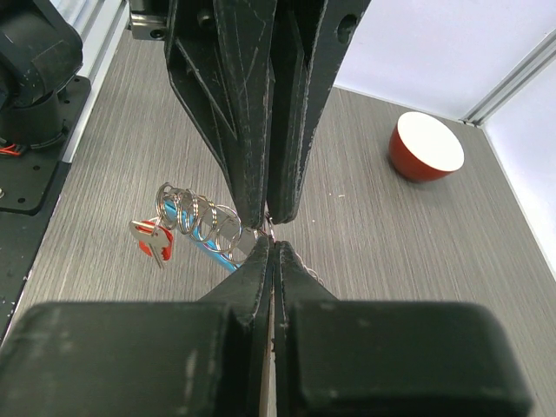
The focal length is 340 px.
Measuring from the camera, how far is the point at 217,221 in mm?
163

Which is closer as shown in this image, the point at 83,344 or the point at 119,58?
the point at 83,344

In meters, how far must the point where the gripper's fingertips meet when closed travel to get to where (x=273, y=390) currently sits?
0.23

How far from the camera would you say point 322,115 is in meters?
0.55

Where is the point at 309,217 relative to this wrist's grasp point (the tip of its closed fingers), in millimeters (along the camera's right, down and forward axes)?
(42, -6, 286)

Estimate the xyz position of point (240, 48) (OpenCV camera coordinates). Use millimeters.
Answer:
(-12, -49, 103)

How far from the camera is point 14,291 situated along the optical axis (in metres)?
0.29

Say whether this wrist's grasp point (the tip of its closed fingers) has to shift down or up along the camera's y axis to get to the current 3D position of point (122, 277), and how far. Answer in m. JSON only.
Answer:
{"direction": "down", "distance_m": 0.048}

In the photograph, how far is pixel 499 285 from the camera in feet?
1.59

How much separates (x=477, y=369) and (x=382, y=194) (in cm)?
49.1

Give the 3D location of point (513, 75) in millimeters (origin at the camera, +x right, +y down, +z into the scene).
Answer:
(464, -263, 666)

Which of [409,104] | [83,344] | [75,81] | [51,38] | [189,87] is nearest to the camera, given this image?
[83,344]

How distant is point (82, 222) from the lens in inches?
13.31

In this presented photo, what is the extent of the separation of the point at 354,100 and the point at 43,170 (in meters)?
0.48

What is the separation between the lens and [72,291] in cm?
30.3

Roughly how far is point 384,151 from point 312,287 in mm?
507

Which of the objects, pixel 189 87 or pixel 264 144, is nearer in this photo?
pixel 264 144

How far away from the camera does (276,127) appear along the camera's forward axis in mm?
131

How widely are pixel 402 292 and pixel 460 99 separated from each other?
0.51m

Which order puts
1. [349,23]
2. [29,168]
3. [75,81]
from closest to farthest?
[349,23] < [29,168] < [75,81]

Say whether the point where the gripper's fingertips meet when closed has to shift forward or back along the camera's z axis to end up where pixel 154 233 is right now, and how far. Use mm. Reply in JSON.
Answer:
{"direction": "forward", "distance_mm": 47}

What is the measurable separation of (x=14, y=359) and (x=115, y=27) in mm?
594

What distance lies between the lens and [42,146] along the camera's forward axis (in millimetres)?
350

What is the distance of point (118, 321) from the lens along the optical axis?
3.3 cm

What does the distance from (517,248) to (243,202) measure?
0.56 m

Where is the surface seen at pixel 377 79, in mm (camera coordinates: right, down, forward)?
(195, -255, 671)

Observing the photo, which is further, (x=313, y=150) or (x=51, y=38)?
(x=313, y=150)
